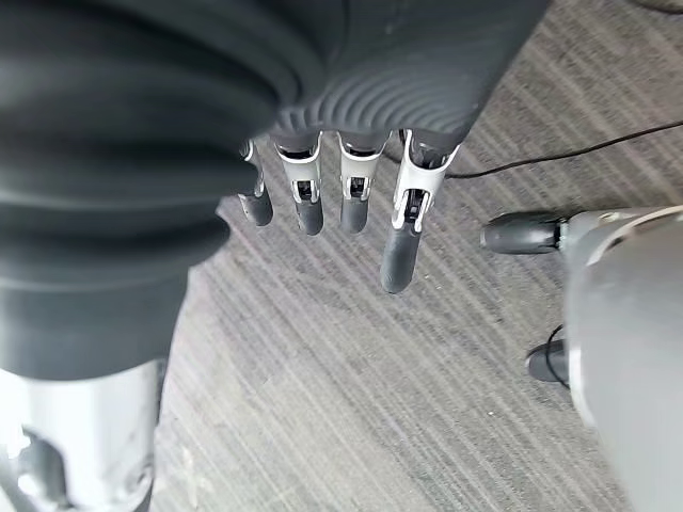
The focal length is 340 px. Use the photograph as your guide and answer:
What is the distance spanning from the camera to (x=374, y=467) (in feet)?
2.544

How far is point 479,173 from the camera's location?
581 millimetres

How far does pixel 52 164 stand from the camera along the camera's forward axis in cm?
4.4

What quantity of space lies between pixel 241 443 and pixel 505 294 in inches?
30.95

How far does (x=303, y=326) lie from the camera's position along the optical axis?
2.582 ft

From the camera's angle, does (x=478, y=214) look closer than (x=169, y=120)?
No

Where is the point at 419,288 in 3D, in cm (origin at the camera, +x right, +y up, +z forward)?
(18.5, -3.1, 65.8)

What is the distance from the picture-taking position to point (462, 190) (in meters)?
0.593

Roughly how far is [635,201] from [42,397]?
708 mm

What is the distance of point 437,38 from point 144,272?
6.6 cm

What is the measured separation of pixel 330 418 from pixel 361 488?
0.586ft

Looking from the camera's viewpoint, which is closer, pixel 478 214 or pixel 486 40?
pixel 486 40

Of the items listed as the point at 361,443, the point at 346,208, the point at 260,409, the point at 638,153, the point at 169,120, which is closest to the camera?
the point at 169,120

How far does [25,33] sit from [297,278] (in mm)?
731

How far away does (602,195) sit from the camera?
52.8cm

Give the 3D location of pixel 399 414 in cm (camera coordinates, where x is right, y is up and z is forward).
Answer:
(16.0, -30.5, 72.5)

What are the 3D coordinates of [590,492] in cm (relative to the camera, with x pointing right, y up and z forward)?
(48.2, -39.9, 60.6)

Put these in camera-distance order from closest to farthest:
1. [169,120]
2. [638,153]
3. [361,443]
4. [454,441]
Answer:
[169,120] → [638,153] → [454,441] → [361,443]

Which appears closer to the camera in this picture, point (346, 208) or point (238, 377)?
point (346, 208)

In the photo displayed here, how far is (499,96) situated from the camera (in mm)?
553

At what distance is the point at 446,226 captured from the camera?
0.616 m

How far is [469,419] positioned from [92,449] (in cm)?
73.9

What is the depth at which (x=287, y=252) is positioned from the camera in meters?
0.765
